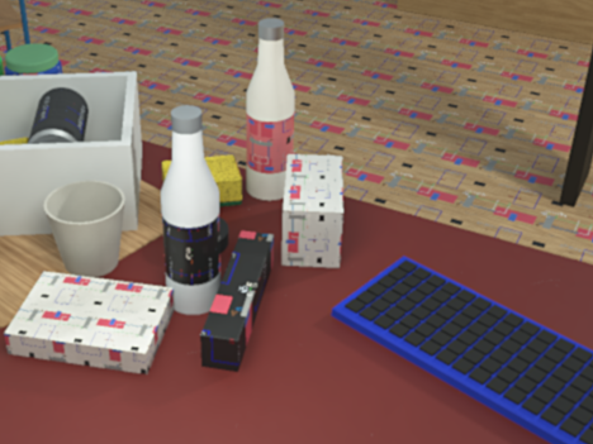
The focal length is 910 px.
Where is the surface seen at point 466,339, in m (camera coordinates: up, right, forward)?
(-0.119, 0.172, 0.945)

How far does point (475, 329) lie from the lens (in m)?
0.958

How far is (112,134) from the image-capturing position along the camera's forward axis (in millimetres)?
1244

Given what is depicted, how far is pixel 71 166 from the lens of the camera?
105.0 centimetres

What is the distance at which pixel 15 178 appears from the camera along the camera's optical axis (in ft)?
3.448

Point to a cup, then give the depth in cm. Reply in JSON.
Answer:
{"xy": [89, 239], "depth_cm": 99.0}

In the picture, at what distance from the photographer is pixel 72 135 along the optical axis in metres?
1.080

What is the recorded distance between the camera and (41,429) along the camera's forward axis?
84.5cm

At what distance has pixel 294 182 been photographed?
106.7 centimetres

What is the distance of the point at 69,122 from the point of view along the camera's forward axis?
1.097 metres

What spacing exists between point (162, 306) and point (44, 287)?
0.133 m

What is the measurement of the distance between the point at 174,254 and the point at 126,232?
180 mm

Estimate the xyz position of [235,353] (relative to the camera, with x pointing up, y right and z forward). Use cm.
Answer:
(-13.0, -6.1, 90.3)

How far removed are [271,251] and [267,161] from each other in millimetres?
151

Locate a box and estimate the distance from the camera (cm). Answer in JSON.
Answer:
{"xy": [237, 302], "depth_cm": 93.9}
